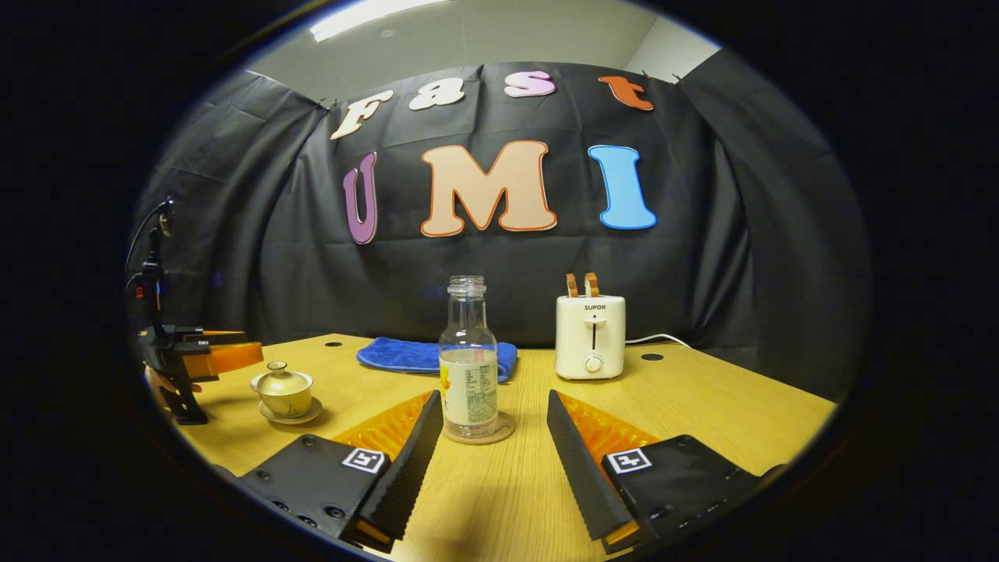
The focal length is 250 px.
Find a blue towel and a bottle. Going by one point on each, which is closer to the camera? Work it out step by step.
Blue towel: at (390, 353), depth: about 48.9 cm
Bottle: at (466, 342), depth: about 23.0 cm
Comparison: 23.0 < 48.9
Answer: bottle
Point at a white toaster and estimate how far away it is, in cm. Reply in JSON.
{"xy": [588, 314], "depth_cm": 38.6}
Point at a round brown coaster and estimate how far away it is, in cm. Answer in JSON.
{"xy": [508, 426], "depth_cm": 25.3}
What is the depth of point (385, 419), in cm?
10.1
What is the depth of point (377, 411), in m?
0.268
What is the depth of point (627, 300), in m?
0.587
